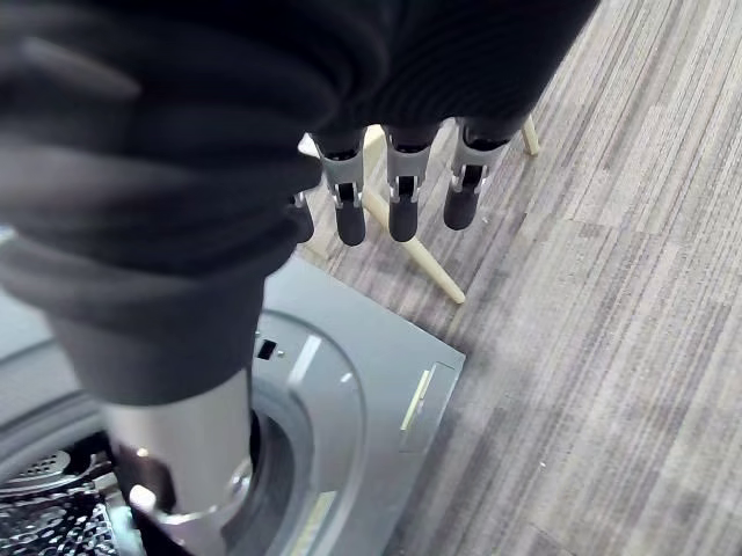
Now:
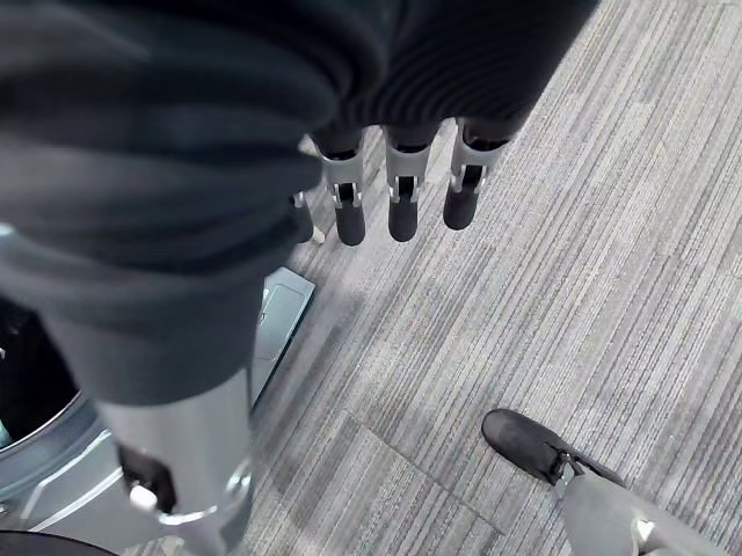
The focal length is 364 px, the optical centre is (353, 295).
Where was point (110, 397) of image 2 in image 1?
on the gripper
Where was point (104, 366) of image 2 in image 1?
on the gripper
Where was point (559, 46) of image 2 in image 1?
on the gripper
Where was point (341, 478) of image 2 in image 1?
out of view
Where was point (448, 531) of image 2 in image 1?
out of view
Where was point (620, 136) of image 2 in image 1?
out of view
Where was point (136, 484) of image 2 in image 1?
on the gripper
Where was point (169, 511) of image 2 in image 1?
on the gripper
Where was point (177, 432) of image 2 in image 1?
on the gripper
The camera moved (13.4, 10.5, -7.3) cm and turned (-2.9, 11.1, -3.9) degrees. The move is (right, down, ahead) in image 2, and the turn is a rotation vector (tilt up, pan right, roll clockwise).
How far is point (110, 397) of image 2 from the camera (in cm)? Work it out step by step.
In image 1: it moves with the camera, so can't triangulate
Depth: about 6.5 cm
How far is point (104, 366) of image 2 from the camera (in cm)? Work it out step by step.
In image 1: it moves with the camera, so can't triangulate
Depth: about 6.1 cm
